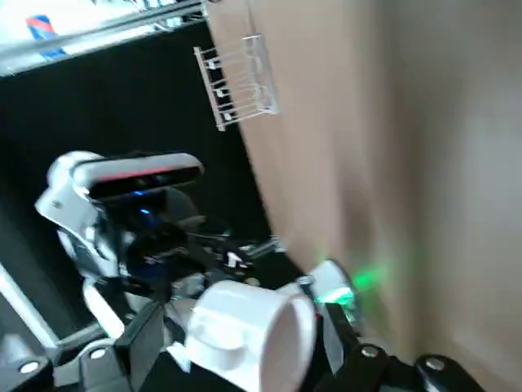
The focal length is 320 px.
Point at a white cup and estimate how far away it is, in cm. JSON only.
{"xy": [250, 335], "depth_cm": 16.9}
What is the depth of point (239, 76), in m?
1.158
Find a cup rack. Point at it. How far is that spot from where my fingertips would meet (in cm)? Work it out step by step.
Where the fingertips would meet: at (244, 308), depth ≈ 15.6 cm
Cup rack: at (249, 82), depth ≈ 108.3 cm
Ahead = object depth - fingertip depth = 108.3 - 15.6 = 92.7 cm
Right of the fingertips ≈ -3.6 cm
Down from the fingertips ≈ -45.1 cm
Total distance = √(ahead² + right² + down²) = √(92.7² + (-3.6)² + (-45.1)²) = 103.2 cm
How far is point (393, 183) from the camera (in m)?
0.602
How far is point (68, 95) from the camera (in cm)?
125.7
